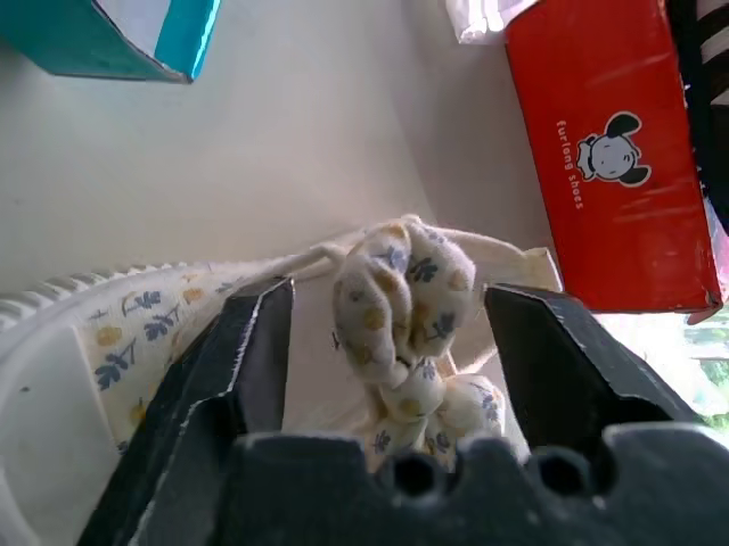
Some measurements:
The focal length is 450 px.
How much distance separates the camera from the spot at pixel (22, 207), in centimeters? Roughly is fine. 11 centimeters
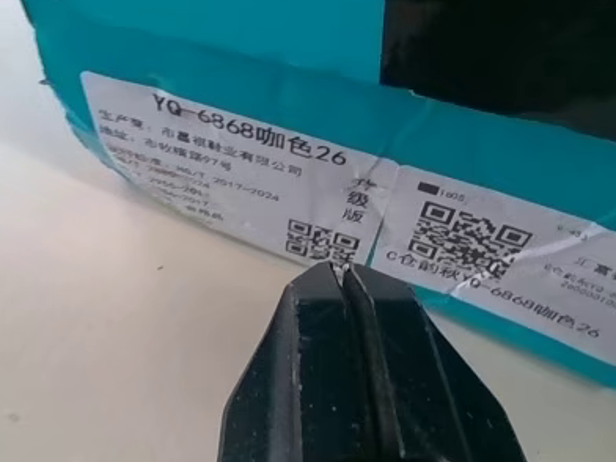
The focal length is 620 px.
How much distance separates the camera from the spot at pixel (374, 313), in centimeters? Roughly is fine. 8 centimeters
